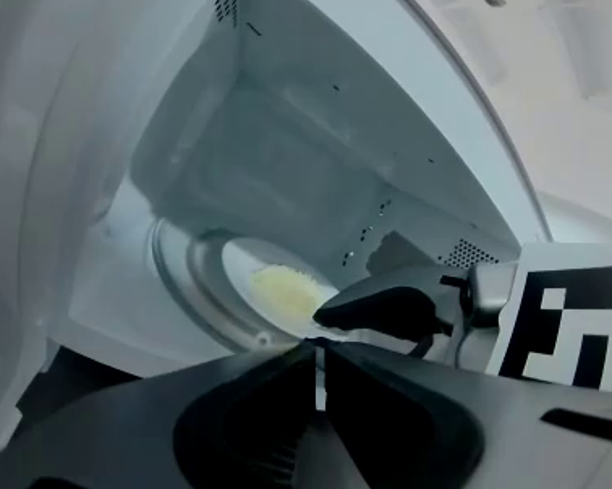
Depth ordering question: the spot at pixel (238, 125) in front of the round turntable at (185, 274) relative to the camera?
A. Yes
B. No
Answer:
B.
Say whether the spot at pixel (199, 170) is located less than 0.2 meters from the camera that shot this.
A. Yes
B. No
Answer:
B.
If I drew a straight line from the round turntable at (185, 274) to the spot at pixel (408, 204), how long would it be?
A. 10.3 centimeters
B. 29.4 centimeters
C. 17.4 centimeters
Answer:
B.
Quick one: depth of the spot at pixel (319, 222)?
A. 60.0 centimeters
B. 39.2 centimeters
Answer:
B.
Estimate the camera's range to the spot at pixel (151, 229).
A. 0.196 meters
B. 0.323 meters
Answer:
A.
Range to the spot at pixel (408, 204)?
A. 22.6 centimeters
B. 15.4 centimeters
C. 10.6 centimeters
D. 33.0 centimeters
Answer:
D.
